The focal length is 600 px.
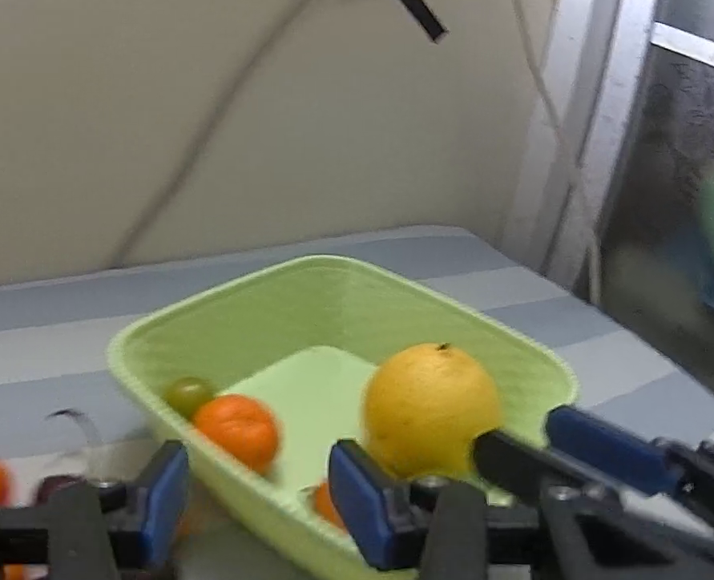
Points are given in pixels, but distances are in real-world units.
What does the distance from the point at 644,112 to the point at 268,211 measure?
38.8 centimetres

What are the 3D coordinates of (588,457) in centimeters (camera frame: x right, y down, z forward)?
(8.3, 5.7, 19.4)

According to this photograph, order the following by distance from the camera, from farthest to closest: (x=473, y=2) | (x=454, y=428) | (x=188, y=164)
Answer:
(x=473, y=2) > (x=188, y=164) > (x=454, y=428)

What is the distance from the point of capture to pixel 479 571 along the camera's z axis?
71 mm

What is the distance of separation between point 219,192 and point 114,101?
0.363ft

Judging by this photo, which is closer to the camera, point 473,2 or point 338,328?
point 338,328

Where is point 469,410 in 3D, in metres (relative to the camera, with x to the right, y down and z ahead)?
(0.048, 0.050, 0.245)

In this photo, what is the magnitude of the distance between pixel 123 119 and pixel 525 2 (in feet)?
1.28

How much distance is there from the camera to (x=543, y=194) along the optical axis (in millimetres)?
608

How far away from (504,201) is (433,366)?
1.396 ft

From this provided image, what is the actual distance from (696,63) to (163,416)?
1.809ft

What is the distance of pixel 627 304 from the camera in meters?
0.61

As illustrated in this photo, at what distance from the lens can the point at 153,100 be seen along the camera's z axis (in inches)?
14.84

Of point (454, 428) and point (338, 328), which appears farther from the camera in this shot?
point (338, 328)

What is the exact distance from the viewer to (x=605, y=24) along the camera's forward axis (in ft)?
1.73

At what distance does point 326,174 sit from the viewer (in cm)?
48.9

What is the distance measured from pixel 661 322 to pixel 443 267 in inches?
10.46

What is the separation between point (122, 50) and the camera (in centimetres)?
34.7

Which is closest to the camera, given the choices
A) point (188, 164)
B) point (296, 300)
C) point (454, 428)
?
point (454, 428)

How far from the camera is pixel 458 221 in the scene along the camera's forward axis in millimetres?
610

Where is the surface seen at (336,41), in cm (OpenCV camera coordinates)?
(-1.1, -19.1, 43.3)

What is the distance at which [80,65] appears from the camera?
1.102ft

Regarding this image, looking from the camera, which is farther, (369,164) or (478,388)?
(369,164)
